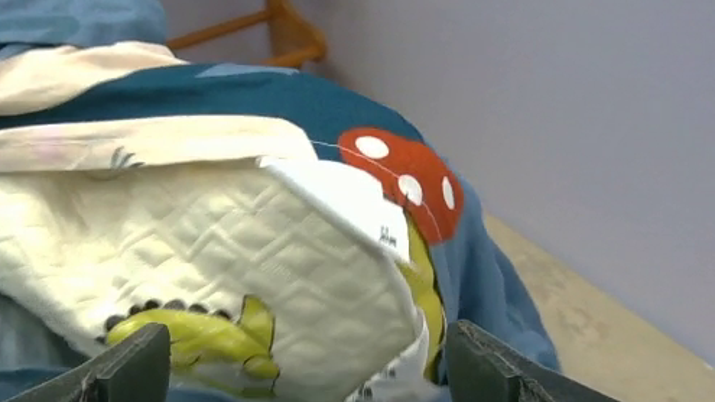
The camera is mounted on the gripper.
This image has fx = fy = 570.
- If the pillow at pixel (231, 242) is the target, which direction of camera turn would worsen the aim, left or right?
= right
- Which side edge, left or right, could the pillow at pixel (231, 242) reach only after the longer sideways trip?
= right
